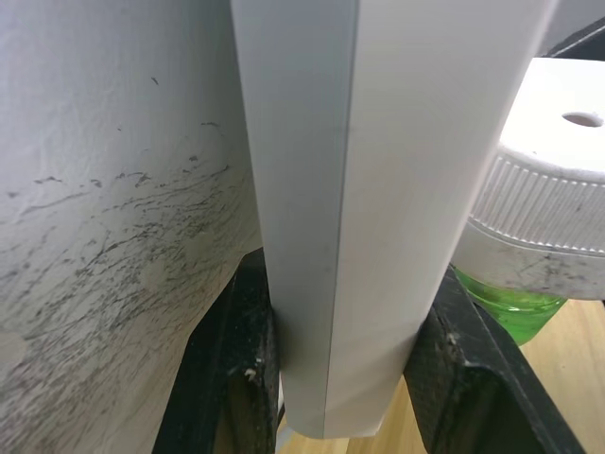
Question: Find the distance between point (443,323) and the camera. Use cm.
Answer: 6.2

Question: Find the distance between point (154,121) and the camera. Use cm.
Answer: 6.8

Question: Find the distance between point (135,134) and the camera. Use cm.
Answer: 6.6

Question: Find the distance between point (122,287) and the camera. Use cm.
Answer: 7.7

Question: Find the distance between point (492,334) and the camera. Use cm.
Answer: 6.1

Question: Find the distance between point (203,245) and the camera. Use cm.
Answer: 9.4

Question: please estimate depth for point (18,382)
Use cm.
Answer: 6.4

